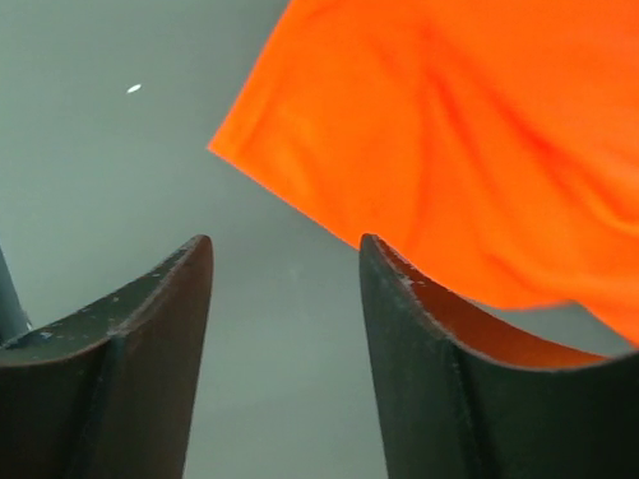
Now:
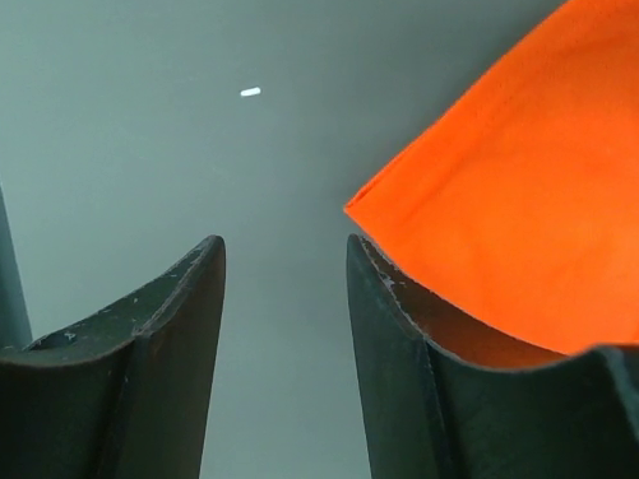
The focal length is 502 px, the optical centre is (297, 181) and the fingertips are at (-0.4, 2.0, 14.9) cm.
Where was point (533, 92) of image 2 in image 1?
[301, 43]
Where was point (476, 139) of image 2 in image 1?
[277, 82]
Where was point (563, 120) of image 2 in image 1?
[326, 57]
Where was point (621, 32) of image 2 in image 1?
out of view
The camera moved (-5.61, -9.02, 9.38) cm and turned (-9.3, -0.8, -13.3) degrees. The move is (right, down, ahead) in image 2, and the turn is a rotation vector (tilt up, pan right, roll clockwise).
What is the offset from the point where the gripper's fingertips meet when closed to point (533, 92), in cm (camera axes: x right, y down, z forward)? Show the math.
Match in image 1: (301, 43)
Lens distortion: small
Corrected for the turn = (301, 43) rotated by (9.3, 0.8, 13.3) degrees = (352, -43)
Shift in x = 352 - 533 = -181 px
Pixels from centre = 352 - 297 = 55 px
Depth = (focal length * move right - pixels from centre * move ahead) / shift = (502 * (-5.61) - 55 * 9.38) / (-181) = (-2816.22 - 515.9) / (-181) = -3332.12 / (-181) = 18.4 cm
Right of the camera = (x - centre x) * depth / focal length = (533 - 297) * 18.4 / 502 = 8.7 cm
Down from the camera = (y - centre y) * depth / focal length = (92 - 181) * 18.4 / 502 = -3.3 cm
From the fingertips = (right, down, depth) - fingertips = (8.7, -3.3, 18.4) - (-0.4, 2.0, 14.9) = (9.1, -5.3, 3.5) cm
If I closed now, would that point be between the fingertips? no
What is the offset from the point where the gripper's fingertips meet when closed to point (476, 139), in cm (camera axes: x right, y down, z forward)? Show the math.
Match in image 1: (277, 82)
Lens distortion: small
Corrected for the turn = (277, 82) rotated by (9.3, 0.8, 13.3) degrees = (317, -7)
Shift in x = 317 - 476 = -159 px
Pixels from centre = 317 - 297 = 20 px
Depth = (focal length * move right - pixels from centre * move ahead) / shift = (502 * (-5.61) - 20 * 9.38) / (-159) = (-2816.22 - 187.6) / (-159) = -3003.82 / (-159) = 18.9 cm
Right of the camera = (x - centre x) * depth / focal length = (476 - 297) * 18.9 / 502 = 6.7 cm
Down from the camera = (y - centre y) * depth / focal length = (139 - 181) * 18.9 / 502 = -1.6 cm
From the fingertips = (right, down, depth) - fingertips = (6.7, -1.6, 18.9) - (-0.4, 2.0, 14.9) = (7.1, -3.6, 4.0) cm
If I closed now, would that point be between the fingertips? no
